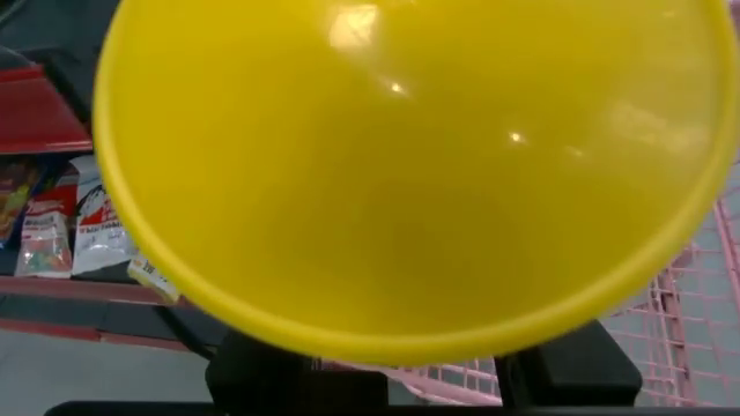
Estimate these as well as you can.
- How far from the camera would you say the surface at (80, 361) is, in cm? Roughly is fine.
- 114 cm
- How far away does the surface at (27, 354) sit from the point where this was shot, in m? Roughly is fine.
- 1.21 m
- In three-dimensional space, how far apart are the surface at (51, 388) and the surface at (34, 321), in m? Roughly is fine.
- 0.20 m
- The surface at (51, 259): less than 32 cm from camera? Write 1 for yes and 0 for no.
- 0
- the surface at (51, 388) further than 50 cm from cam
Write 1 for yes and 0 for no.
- 1
